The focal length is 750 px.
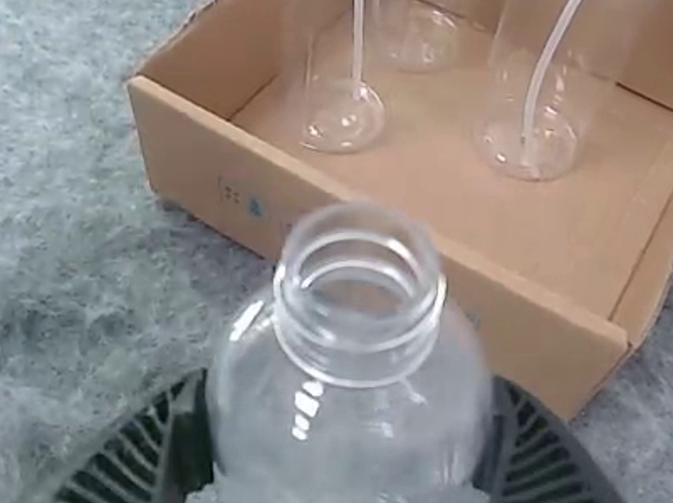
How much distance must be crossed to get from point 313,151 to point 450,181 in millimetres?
53

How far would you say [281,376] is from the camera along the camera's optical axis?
0.360ft

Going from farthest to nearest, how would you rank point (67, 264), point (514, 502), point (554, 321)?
point (67, 264), point (554, 321), point (514, 502)

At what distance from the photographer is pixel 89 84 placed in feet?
0.981

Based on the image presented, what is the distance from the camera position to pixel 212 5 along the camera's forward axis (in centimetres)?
24.9

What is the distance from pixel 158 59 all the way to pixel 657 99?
0.200 meters

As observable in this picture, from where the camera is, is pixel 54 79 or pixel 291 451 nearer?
pixel 291 451

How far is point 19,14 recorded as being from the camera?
12.63 inches

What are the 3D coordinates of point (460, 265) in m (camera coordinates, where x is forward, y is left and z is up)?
(0.192, -0.031, -0.004)

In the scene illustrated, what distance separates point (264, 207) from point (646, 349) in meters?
0.133

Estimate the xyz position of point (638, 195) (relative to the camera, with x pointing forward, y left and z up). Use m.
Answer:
(0.285, -0.112, 0.021)

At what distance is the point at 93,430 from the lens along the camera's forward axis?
8.56 inches

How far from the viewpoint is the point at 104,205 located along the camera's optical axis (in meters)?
0.264

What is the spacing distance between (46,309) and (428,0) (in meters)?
0.210

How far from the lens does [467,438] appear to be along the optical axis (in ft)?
0.376

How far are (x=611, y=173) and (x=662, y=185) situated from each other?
0.061 feet

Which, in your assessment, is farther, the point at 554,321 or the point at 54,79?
the point at 54,79

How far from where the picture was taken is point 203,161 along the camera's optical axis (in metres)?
0.229

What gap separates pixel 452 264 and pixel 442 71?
146 millimetres

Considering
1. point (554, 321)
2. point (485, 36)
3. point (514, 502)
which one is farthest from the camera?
point (485, 36)

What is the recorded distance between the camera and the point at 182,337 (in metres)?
0.237

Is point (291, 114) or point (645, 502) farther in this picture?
point (291, 114)

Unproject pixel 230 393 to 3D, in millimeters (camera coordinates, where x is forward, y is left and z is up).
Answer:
(115, 16, -22)
